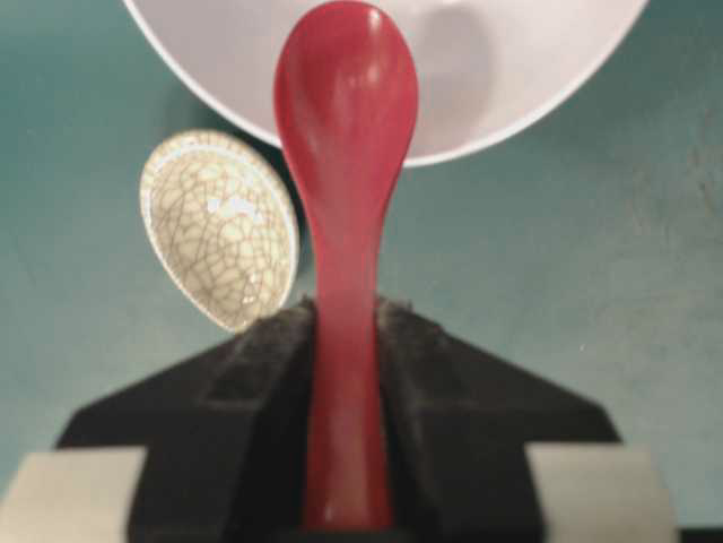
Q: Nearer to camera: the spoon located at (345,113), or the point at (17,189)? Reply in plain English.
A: Between the spoon located at (345,113) and the point at (17,189), the lens is nearest to the spoon located at (345,113).
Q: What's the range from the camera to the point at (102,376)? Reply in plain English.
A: The point at (102,376) is at a depth of 373 millimeters.
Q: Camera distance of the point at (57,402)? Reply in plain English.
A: The point at (57,402) has a depth from the camera of 390 millimeters.
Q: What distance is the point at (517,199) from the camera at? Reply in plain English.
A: The camera depth at the point at (517,199) is 277 millimeters.
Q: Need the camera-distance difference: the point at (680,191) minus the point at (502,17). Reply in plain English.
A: The additional distance from the camera to the point at (680,191), beyond the point at (502,17), is 43 millimeters.
